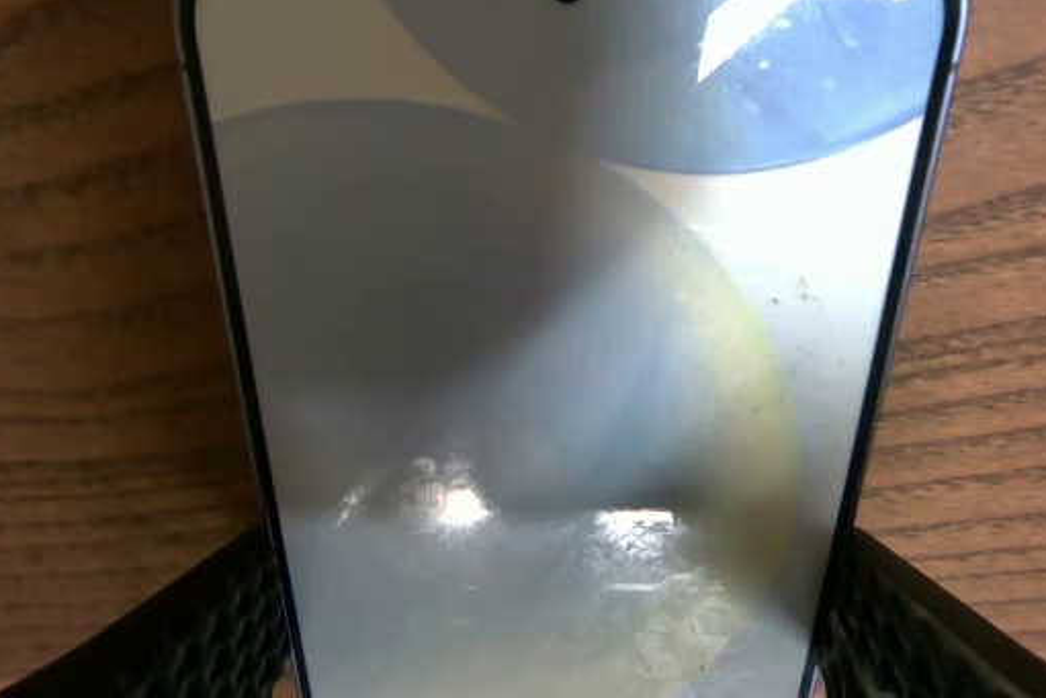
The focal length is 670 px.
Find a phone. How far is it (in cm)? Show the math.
Position in the image: (565, 373)
Edges: (230, 329), (895, 329)
Size in the image = 895 − 230 = 665 px
Real size ≈ 7.2 cm
Distance from the camera = focal length × real size ÷ size in the image = 670 × 7.2 ÷ 665 = 7.3 cm
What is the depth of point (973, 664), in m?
0.064
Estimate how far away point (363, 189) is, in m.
0.066
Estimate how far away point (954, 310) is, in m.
0.083
